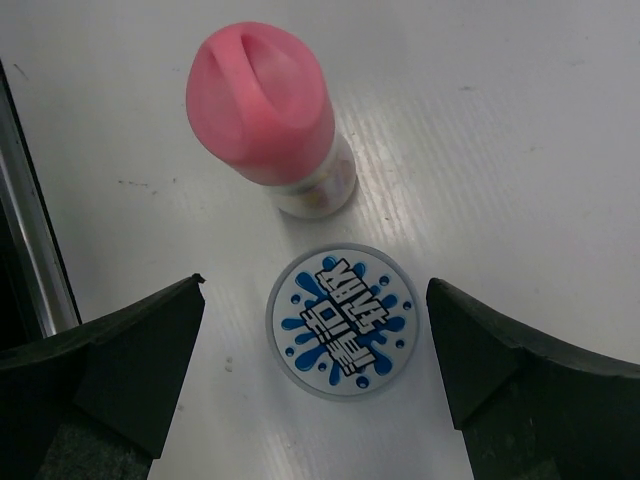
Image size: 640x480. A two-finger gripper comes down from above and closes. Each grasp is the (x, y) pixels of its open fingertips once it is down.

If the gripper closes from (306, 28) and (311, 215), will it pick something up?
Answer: Yes

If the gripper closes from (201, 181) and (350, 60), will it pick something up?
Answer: Yes

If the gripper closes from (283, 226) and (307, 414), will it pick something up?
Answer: No

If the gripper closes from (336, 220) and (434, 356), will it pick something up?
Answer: No

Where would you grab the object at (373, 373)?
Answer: [[256, 302], [444, 301]]

